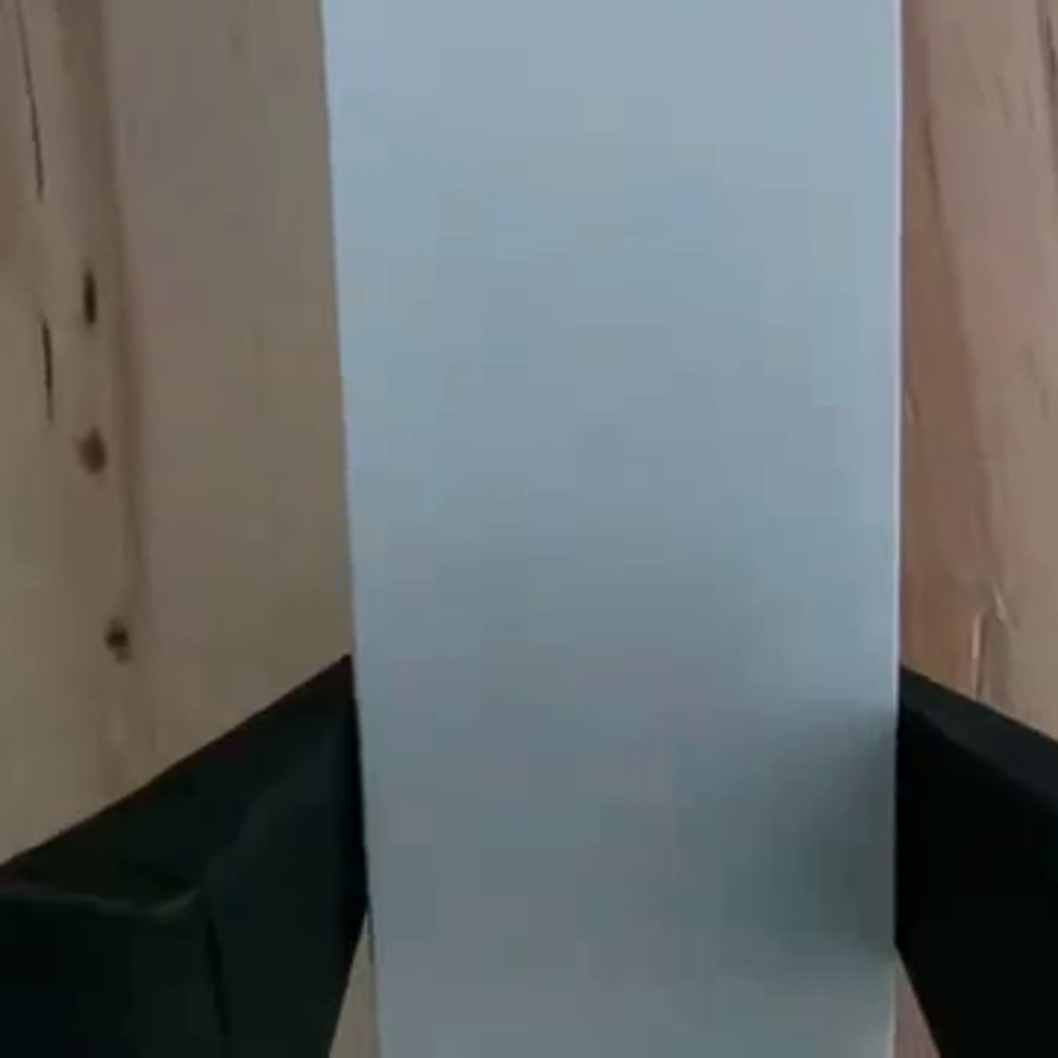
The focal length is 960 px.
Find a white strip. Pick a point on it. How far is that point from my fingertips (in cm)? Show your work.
Where the fingertips would meet: pixel (622, 696), depth ≈ 10.9 cm
White strip: pixel (618, 157), depth ≈ 7.8 cm
Forward = object depth − fingertip depth = 7.8 − 10.9 = -3.1 cm
Right of the fingertips ≈ -0.3 cm
Down from the fingertips ≈ -4.9 cm
Distance = √(forward² + right² + down²) = √((-3.1)² + (-0.3)² + (-4.9)²) = 5.8 cm
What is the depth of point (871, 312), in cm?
7.9
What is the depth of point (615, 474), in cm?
8.1
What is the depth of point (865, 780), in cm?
8.4
